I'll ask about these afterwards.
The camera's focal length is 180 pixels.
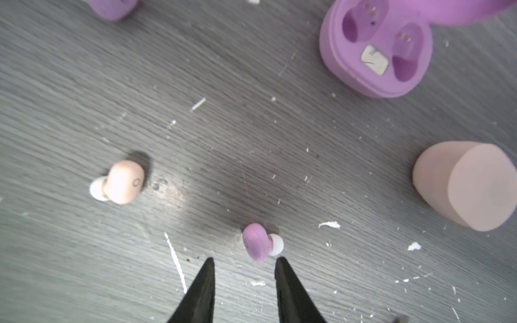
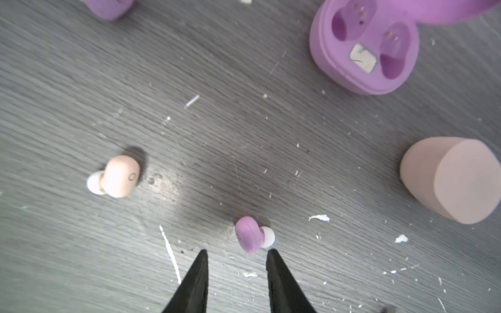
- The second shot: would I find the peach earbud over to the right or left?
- left
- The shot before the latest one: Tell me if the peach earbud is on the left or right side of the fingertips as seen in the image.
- left
